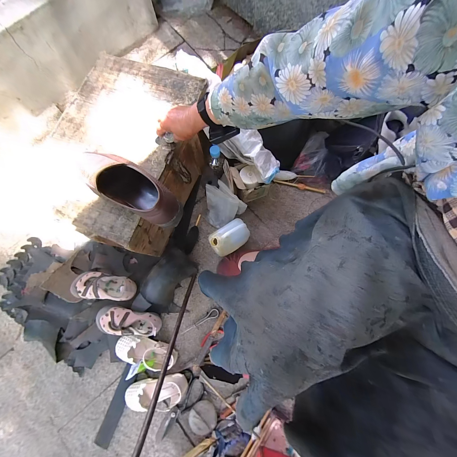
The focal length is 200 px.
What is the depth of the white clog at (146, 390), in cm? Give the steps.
Edge pixels: (124, 398), (188, 387)
Actual size across the view ≈ 19.2 cm
Size in the image = √((188 - 124)² + (398 - 387)²) = 65 px
Depth = focal length · actual size / size in the image = 200 · 19.2 / 65 = 59.1 cm
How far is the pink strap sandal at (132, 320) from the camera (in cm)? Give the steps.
Edge pixels: (95, 320), (162, 322)
Actual size across the view ≈ 20.5 cm
Size in the image = √((162 - 95)² + (322 - 320)²) = 67 px
Depth = focal length · actual size / size in the image = 200 · 20.5 / 67 = 61.2 cm
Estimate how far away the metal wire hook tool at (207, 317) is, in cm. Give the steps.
Edge pixels: (182, 334), (215, 308)
Actual size across the view ≈ 13.9 cm
Size in the image = √((215 - 182)² + (334 - 308)²) = 42 px
Depth = focal length · actual size / size in the image = 200 · 13.9 / 42 = 66.2 cm
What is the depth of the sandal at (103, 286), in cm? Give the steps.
Edge pixels: (71, 284), (137, 288)
Actual size across the view ≈ 20.8 cm
Size in the image = √((137 - 71)² + (288 - 284)²) = 66 px
Depth = focal length · actual size / size in the image = 200 · 20.8 / 66 = 63.0 cm
